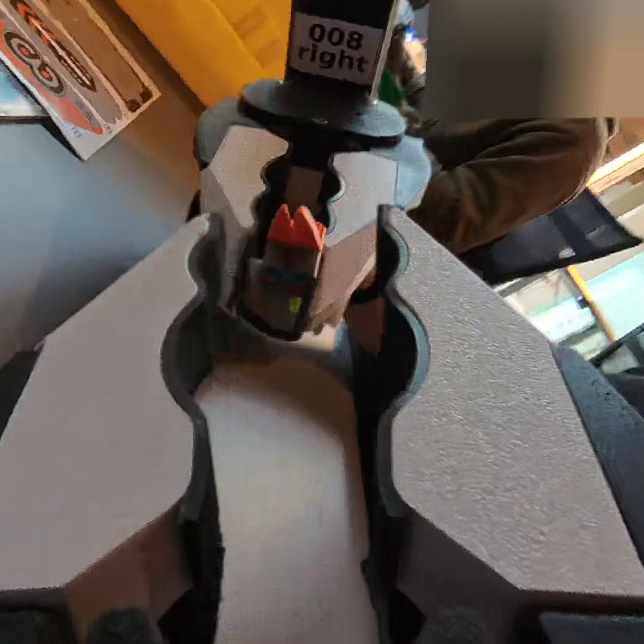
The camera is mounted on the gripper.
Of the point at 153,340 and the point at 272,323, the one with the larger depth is the point at 272,323.
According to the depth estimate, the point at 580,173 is 1.01 m from the camera.
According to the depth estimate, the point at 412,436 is 0.08 m from the camera.
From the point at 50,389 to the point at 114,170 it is 0.23 m.
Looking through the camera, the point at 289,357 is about 0.36 m away.
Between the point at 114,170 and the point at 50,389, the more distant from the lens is the point at 114,170.
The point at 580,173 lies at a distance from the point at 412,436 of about 1.04 m.
